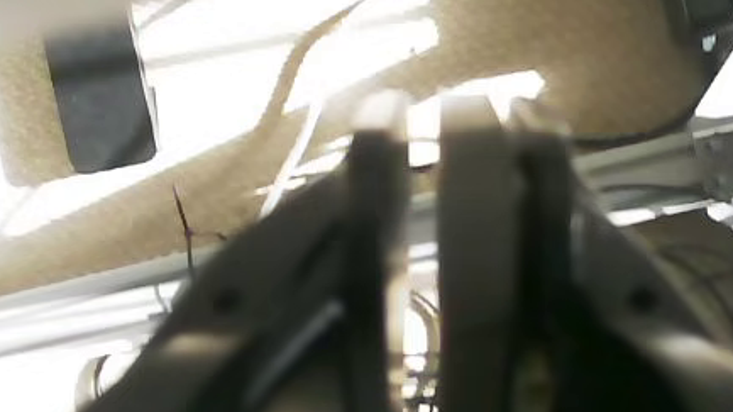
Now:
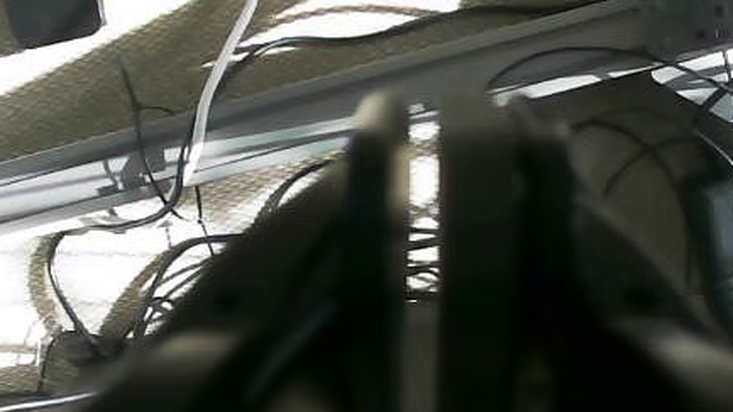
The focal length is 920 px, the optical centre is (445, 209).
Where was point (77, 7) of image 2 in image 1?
[133, 136]
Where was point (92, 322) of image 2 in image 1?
out of view
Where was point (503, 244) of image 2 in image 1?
on the gripper
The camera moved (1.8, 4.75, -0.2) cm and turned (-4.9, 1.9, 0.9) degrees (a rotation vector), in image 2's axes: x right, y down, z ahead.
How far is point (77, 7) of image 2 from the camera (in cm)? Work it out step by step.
In image 1: (133, 136)
Lens distortion: small
Without the rotation = (133, 136) rotated by (4.9, -1.9, -0.9) degrees = (93, 60)
Disparity in y = 60 - 7 = 53 px
Pixels from centre = 60 - 209 = -149 px
Depth = (focal length × move down - pixels from centre × move ahead) / disparity = (920 × 4.75 - (-149) × (-0.2)) / 53 = (4370 - 29.8) / 53 = 4340.2 / 53 = 81.9 cm
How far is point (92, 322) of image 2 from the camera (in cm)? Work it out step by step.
In image 1: out of view, so can't triangulate
Estimated depth ≈ 87.8 cm
